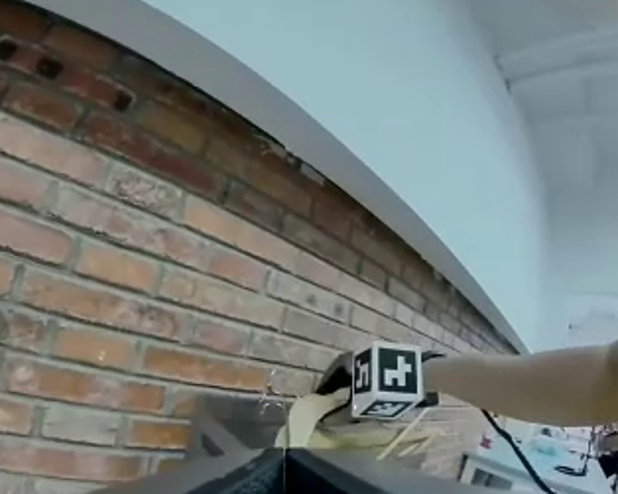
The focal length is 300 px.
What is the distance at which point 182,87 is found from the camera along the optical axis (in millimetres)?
451

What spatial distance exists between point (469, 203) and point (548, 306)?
2.208 metres

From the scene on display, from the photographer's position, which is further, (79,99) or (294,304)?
(294,304)

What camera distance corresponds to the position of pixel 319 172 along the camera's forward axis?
0.643m

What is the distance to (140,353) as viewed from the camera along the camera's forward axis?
368 mm

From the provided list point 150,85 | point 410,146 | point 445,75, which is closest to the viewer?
point 150,85

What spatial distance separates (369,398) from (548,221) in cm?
307.6

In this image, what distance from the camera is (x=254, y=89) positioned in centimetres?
41.1

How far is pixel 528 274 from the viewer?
1.592m

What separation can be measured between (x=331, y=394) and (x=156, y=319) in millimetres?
311

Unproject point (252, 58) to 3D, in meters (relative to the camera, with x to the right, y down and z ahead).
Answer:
(-0.070, -0.257, 0.376)

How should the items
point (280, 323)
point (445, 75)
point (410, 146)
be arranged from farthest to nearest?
point (445, 75), point (410, 146), point (280, 323)

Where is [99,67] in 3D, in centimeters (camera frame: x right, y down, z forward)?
(-30.0, -28.3, 36.3)

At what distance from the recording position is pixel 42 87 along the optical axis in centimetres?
30.8

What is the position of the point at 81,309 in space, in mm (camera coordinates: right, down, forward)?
(-301, 73, 323)

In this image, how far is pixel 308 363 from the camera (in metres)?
0.582

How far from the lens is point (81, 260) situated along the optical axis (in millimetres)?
333

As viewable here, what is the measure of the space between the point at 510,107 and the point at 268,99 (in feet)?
5.883

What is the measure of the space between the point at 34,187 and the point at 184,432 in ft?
1.392

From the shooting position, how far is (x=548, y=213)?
8.202ft

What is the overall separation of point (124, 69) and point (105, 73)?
0.104 feet

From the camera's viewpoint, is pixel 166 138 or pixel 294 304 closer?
pixel 166 138

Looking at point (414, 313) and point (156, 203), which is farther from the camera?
point (414, 313)
